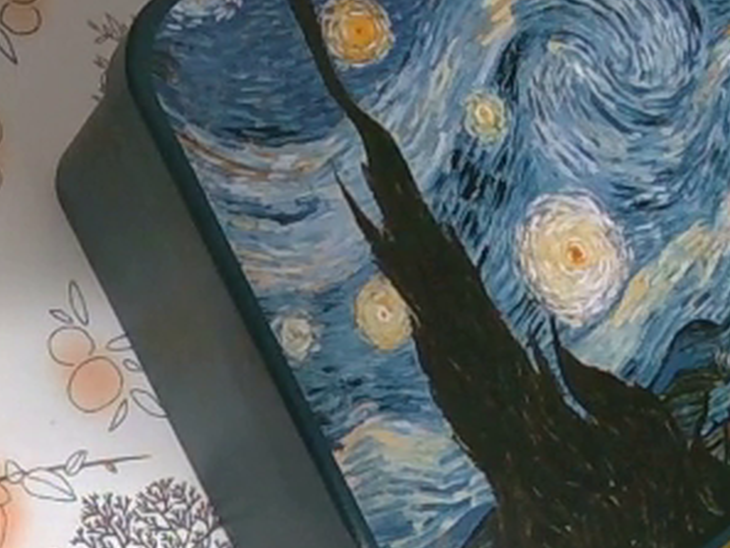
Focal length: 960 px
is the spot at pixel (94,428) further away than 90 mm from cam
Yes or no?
yes
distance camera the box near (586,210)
Around 179 mm.
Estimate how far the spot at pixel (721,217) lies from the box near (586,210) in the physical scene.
They're about 32 mm apart.
